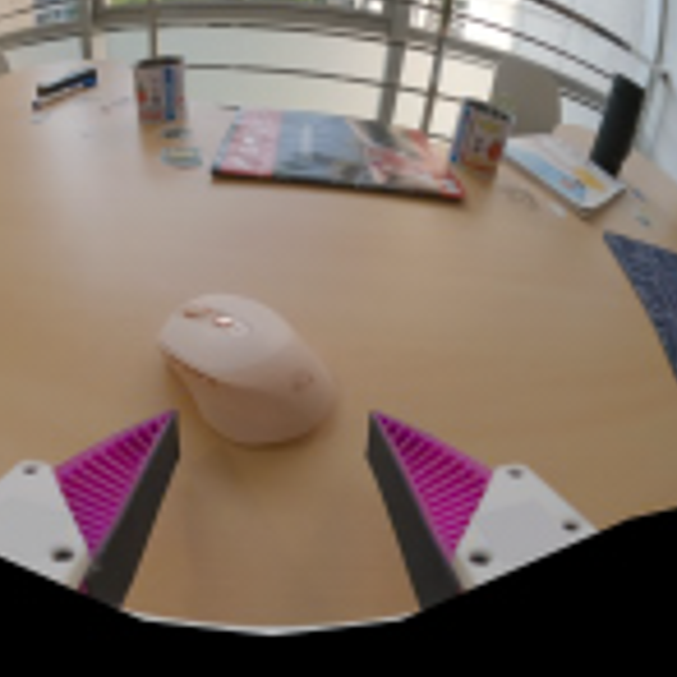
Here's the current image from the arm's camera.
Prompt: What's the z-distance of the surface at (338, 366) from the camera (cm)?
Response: 25.8 cm

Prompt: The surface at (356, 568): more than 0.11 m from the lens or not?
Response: yep

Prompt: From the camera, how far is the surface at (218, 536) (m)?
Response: 0.178 m

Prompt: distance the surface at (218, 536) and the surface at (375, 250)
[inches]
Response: 9.9 in

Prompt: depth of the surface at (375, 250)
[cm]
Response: 33.7 cm

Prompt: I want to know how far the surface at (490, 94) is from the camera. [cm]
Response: 116.3 cm

